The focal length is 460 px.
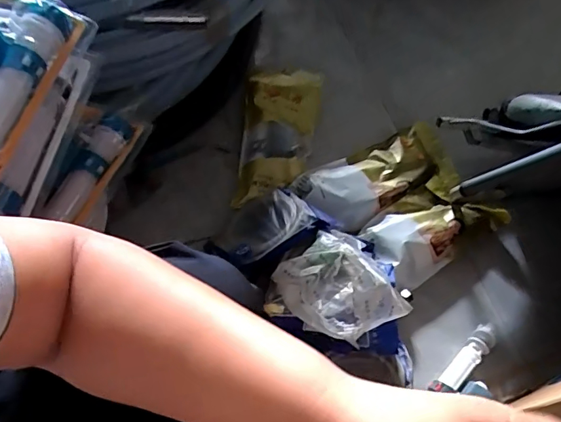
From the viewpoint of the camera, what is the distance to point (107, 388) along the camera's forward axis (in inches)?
10.51

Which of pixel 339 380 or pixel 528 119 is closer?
pixel 339 380

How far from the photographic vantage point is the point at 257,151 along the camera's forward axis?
92.7 cm

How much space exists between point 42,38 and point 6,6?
39 mm

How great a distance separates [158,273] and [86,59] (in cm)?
33.7

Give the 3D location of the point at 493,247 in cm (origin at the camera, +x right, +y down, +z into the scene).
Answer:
(41.9, 7.4, 92.3)

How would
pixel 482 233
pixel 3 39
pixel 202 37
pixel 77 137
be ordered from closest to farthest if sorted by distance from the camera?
pixel 3 39, pixel 77 137, pixel 202 37, pixel 482 233

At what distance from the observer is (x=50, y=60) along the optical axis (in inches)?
17.67

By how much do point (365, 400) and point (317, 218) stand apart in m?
0.543

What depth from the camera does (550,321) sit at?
3.405ft

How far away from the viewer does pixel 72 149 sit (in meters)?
0.512

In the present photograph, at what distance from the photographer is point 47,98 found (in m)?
0.429

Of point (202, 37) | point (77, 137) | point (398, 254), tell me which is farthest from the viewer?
point (398, 254)

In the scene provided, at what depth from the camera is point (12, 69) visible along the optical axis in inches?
16.13

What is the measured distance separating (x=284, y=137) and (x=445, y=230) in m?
0.353

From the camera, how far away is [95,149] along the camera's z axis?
1.727 feet

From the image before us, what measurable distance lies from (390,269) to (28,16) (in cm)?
60.5

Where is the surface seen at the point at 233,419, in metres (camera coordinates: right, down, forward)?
(-0.026, 0.113, 0.244)

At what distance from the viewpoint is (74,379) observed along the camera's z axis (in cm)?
27.3

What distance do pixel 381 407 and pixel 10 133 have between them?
386mm

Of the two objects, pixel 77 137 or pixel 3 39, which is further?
pixel 77 137

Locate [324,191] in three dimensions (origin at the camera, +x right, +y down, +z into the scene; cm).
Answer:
(7.9, -3.4, 84.1)

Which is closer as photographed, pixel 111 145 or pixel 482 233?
pixel 111 145
